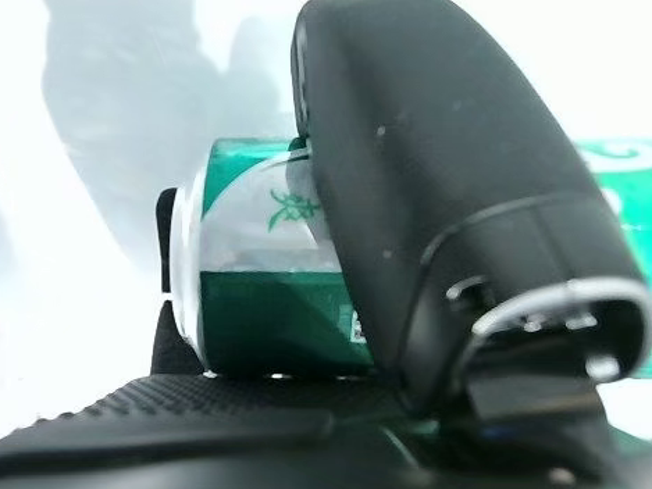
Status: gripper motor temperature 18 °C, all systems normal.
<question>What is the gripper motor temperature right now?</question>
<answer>18 °C</answer>
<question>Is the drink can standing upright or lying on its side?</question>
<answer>Lying on its side</answer>
<question>Camera distance of the can located at column 257, row 303 (centimetres)? Roughly is fine. Spell it out.</question>
<answer>Eight centimetres</answer>
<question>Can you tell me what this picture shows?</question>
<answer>It shows a close-up of a black gripper in front of a green and white drink can with green writing on it.</answer>
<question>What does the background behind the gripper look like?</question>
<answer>It is a bright, plain white background with some soft grey shadows.</answer>
